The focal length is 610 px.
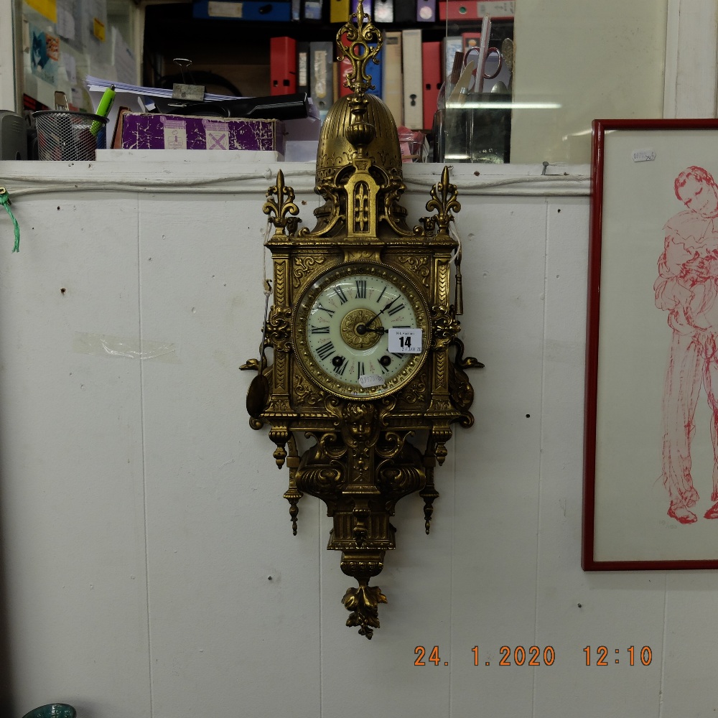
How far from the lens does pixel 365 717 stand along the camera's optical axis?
1.16m

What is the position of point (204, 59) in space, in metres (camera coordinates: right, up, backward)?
(-0.52, 1.00, -2.05)

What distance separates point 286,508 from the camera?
113 centimetres

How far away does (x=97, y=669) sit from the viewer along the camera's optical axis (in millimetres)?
1151

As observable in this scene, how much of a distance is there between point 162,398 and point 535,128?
85 cm

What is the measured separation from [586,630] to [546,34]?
1.11 metres

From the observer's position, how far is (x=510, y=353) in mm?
1118

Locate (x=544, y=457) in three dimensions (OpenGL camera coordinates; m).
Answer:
(0.34, -0.18, -1.13)

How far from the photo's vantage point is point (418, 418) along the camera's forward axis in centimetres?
98

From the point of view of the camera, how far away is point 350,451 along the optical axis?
3.23ft

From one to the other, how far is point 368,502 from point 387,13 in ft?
5.02

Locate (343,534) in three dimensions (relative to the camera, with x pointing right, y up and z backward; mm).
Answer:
(-26, -295, -1026)

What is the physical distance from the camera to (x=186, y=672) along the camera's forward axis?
1151mm

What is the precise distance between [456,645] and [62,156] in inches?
45.4

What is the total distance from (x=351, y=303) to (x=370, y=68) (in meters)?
1.14

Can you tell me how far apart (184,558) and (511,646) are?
2.09 feet

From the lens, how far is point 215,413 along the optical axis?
112 cm

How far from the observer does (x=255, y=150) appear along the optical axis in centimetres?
112
